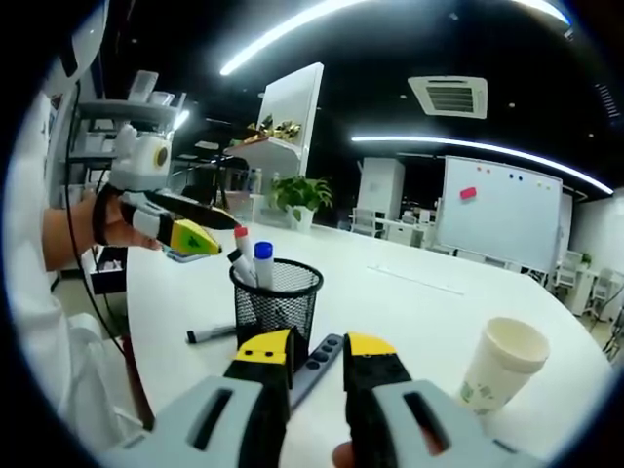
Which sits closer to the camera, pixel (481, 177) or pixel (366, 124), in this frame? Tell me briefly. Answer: Pixel (481, 177) is closer.
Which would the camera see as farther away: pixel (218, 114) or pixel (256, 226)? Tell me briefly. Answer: Pixel (218, 114), I'd say.
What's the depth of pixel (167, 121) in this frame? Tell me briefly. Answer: 1.67 m.
